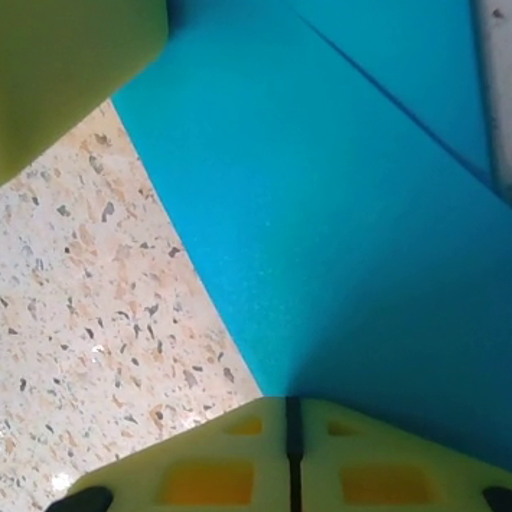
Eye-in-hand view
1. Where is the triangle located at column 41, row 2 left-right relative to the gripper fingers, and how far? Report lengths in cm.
2.8 cm left
